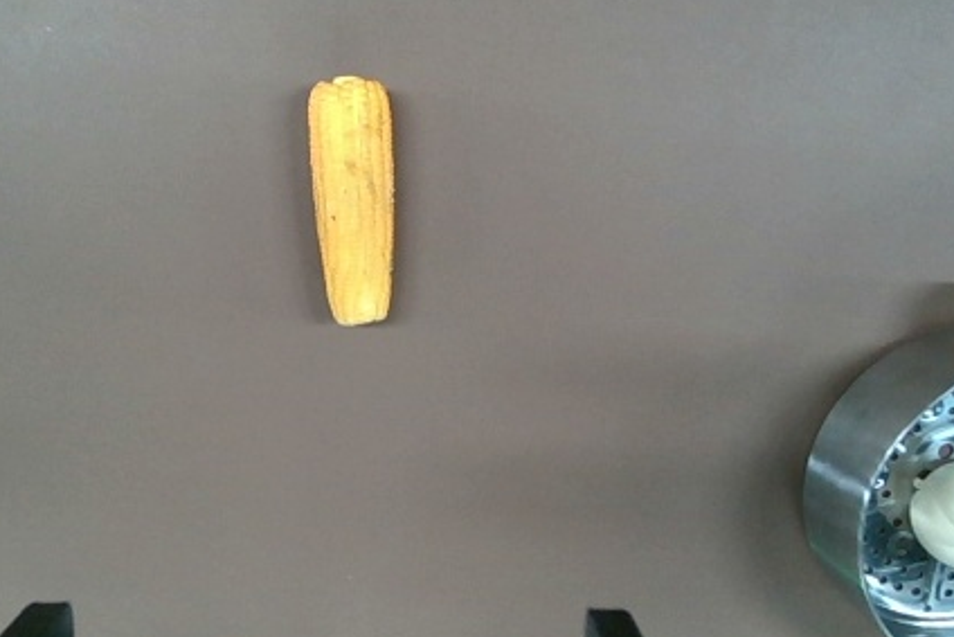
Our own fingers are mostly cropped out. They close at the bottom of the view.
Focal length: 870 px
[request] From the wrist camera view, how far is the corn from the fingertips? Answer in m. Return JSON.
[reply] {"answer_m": 0.397}
